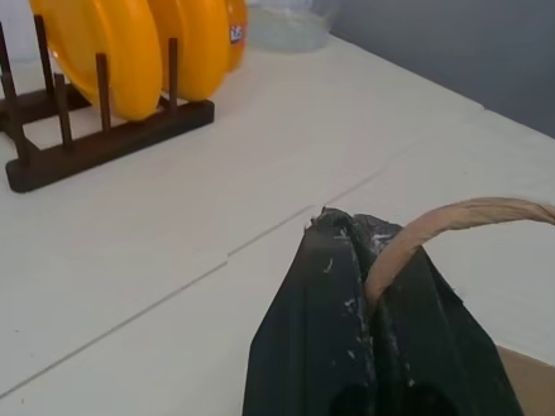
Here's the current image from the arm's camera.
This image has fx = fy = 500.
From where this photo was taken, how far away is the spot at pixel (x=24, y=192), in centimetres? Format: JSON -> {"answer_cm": 41.0}
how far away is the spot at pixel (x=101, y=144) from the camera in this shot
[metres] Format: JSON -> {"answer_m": 0.445}
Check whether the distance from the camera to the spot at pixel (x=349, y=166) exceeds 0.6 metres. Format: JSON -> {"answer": false}
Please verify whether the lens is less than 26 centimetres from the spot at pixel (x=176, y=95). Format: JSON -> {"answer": false}
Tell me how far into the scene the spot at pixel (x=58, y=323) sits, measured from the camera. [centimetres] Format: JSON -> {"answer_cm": 31.6}
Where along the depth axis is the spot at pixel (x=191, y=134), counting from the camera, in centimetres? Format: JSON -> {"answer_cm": 50.9}
